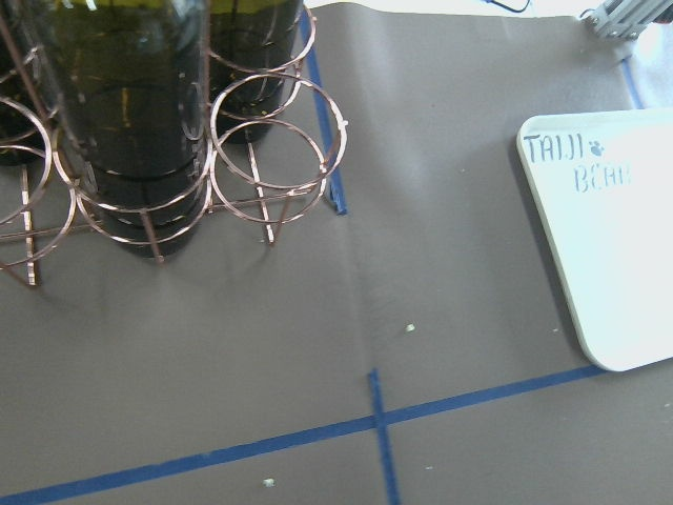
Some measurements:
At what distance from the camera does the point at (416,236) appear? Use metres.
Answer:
0.449 m
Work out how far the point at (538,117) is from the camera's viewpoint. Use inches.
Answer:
20.3 in
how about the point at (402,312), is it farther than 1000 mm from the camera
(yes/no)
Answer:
No
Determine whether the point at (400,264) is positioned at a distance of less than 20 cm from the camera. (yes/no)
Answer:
No
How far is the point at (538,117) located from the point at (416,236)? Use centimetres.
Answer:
20.1 cm
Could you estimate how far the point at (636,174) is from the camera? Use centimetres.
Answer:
54.3 cm
